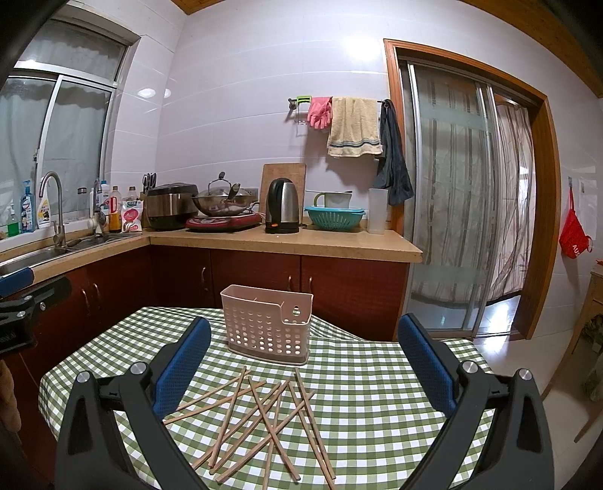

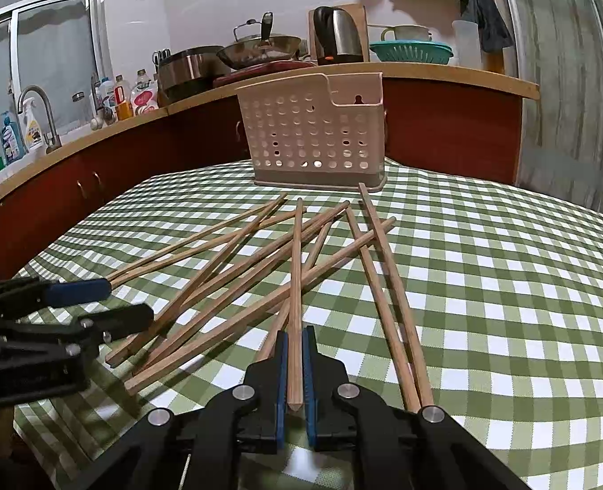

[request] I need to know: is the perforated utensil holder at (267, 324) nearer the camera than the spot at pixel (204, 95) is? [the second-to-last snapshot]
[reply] Yes.
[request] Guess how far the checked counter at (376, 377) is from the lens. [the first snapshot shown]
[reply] 40.8 centimetres.
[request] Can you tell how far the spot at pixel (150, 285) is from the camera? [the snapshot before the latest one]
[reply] 93.6 centimetres.
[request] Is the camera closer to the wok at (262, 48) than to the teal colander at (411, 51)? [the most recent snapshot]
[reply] No.
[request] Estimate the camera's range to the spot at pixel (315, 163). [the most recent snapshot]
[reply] 33.0 centimetres.
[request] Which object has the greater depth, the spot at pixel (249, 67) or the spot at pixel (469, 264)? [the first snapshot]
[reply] The spot at pixel (469, 264).
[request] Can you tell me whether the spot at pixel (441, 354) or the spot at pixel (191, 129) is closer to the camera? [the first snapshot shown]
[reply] The spot at pixel (441, 354).
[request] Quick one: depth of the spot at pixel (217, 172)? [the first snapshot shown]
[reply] 136.9 centimetres.
